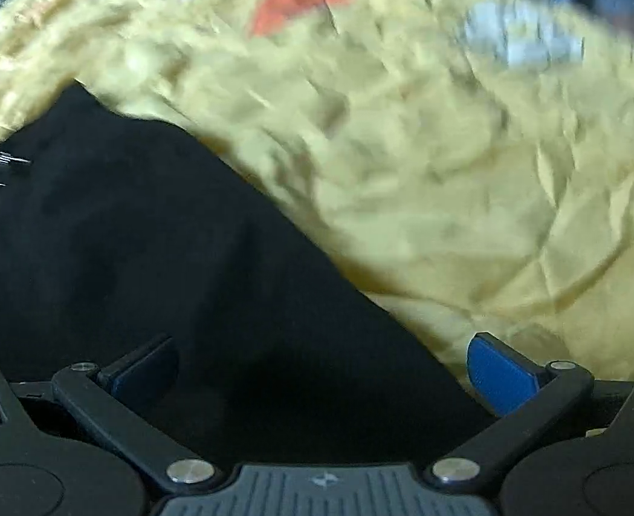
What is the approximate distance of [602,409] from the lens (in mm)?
78

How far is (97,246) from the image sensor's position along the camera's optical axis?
19.7 cm

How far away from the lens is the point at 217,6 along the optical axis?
0.36 m

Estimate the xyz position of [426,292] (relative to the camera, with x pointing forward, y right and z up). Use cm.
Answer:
(17.8, 4.4, -1.4)

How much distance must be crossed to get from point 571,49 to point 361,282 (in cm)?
26.0

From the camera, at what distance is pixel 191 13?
362 mm

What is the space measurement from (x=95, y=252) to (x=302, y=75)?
0.17m

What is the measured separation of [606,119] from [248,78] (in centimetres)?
23.4

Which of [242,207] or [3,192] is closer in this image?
[242,207]

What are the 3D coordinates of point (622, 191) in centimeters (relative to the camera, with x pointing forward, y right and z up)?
(19.4, 15.8, 3.2)

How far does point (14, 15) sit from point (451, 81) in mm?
617

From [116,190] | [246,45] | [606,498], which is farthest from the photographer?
[246,45]

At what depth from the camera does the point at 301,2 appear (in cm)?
34.9

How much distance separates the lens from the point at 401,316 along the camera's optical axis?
173 millimetres

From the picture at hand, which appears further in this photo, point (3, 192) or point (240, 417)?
point (3, 192)

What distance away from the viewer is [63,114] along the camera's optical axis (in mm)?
274

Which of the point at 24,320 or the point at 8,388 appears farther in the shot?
the point at 24,320

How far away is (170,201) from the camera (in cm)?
20.5

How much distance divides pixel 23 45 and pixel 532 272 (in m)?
0.56

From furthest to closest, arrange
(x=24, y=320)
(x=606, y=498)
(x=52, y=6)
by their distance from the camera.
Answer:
(x=52, y=6)
(x=24, y=320)
(x=606, y=498)

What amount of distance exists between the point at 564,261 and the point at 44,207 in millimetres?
263

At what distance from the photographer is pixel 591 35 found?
0.946ft

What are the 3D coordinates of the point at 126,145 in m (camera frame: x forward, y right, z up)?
(0.230, -0.106, 0.061)
